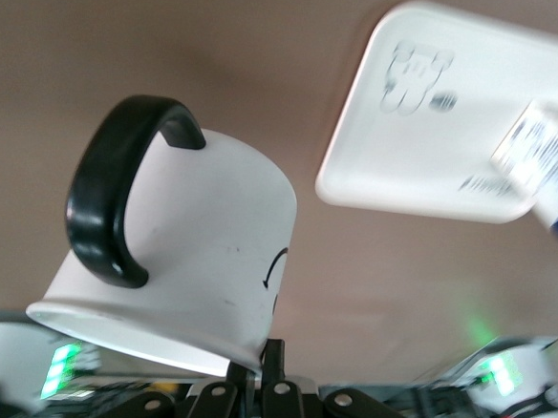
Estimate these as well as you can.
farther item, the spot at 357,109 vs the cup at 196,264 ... spot at 357,109
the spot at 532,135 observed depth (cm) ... 38.0
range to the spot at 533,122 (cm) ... 38.0
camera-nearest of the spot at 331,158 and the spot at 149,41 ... spot at 149,41
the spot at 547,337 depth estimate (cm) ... 82.2
